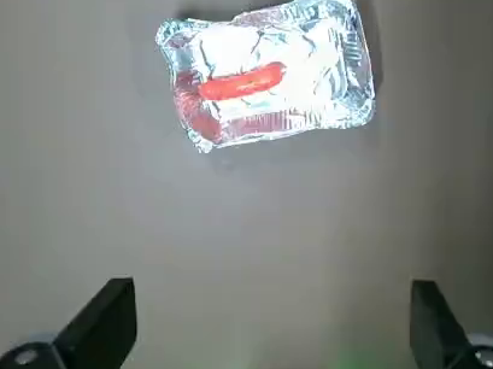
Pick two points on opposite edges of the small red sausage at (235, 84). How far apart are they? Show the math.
Real size: about 10.2 cm
Endpoints: (201, 94), (283, 72)
Size in pixels = sqrt((283 - 201)^2 + (94 - 72)^2) = 85 px
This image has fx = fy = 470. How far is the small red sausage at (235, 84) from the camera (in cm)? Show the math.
Depth = focal length * real size / size in pixels = 470 * 10.2 / 85 = 56.4 cm
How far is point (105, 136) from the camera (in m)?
0.589
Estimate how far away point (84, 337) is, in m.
0.108
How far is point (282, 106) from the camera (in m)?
0.562
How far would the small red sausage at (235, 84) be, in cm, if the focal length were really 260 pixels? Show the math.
Depth = focal length * real size / size in pixels = 260 * 10.2 / 85 = 31.2 cm
